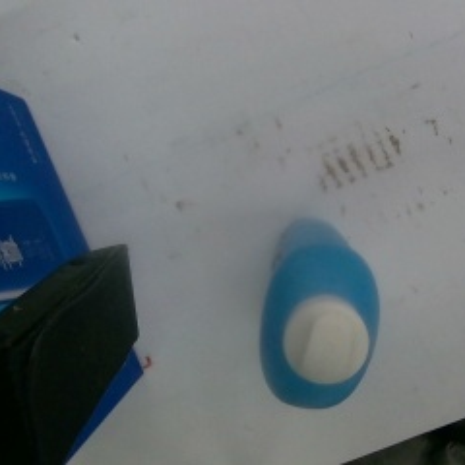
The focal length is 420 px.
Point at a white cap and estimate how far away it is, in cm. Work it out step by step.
Position in the image: (324, 340)
Edges: (296, 311), (355, 370)
Apparent size = √((355 - 296)² + (370 - 311)²) = 83 px
Real size ≈ 3.3 cm
Depth = focal length · real size / apparent size = 420 · 3.3 / 83 = 16.7 cm
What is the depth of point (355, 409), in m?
0.36
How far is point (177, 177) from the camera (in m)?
0.34
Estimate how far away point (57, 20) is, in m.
0.33
